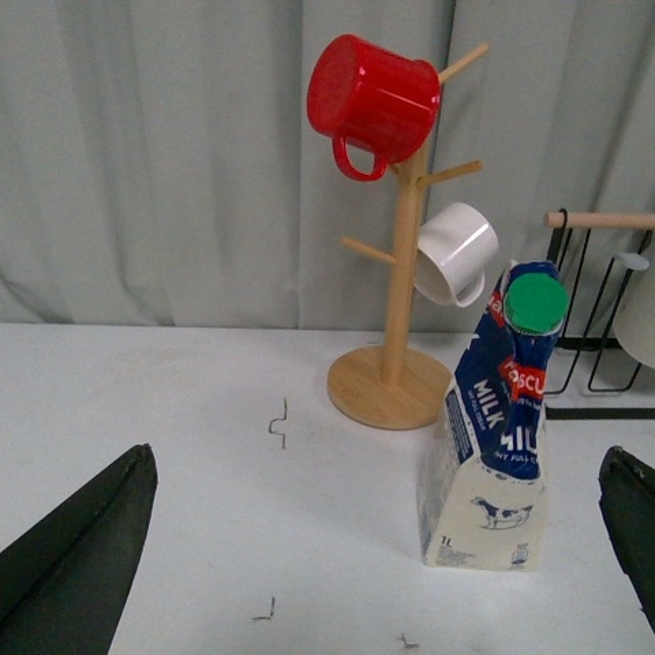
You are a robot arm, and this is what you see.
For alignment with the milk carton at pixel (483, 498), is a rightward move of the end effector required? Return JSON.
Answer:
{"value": true}
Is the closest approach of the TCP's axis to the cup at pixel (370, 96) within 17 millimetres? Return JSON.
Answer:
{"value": false}
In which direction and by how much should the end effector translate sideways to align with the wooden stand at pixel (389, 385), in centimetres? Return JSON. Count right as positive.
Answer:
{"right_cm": 6.0}
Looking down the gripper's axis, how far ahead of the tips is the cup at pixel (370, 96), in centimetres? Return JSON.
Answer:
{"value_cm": 30.3}
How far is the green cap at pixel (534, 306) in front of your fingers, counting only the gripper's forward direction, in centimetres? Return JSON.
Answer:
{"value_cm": 16.9}
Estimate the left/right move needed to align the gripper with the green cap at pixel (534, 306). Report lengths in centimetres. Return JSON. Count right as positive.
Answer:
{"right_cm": 10.1}
